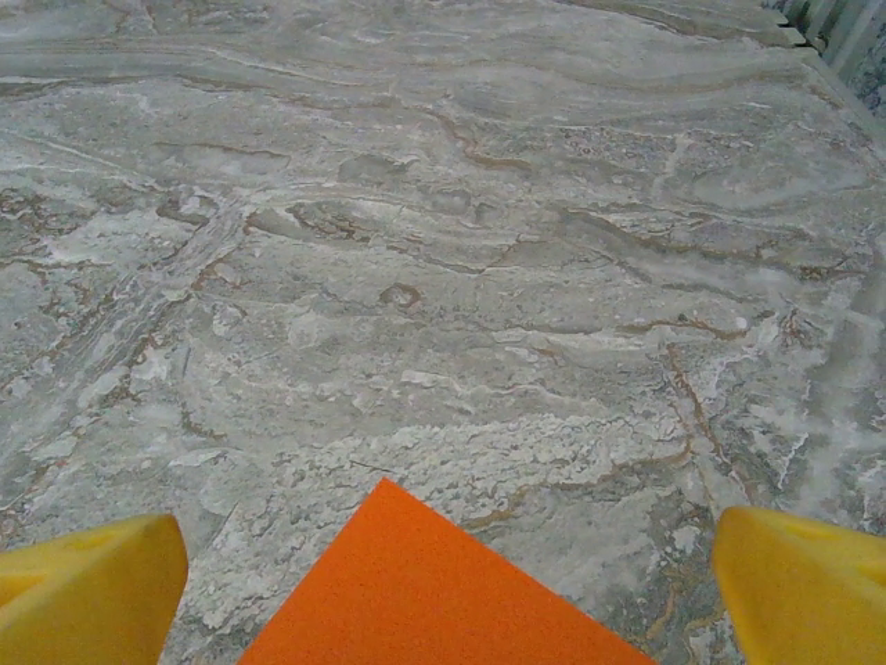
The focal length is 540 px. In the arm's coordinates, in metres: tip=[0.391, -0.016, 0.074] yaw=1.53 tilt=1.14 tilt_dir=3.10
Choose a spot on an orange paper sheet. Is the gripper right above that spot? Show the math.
Orange paper sheet: pixel (404, 589)
Spot straight below the gripper: (448, 613)
Offset right in the picture ≈ -0.011 m
Offset up in the picture ≈ 0.006 m
Picture right, in the arm's axes = (cos(yaw), sin(yaw)) = (cos(1.53), sin(1.53)) = (0.041, 0.999)
Picture up, in the arm's axes = (-sin(yaw), cos(yaw)) = (-0.999, 0.041)
Move = offset right × picture right + offset up × picture up = -0.011 × (0.041, 0.999) + 0.006 × (-0.999, 0.041) = (-0.006, -0.011) m
Target = tip + move = (0.391, -0.016) + (-0.006, -0.011) = (0.385, -0.027) m
Length of the move = √((-0.006)² + (-0.011)²) = 0.013 m
Lined up (within 0.02 m)? 0.013 < 0.02, so yes
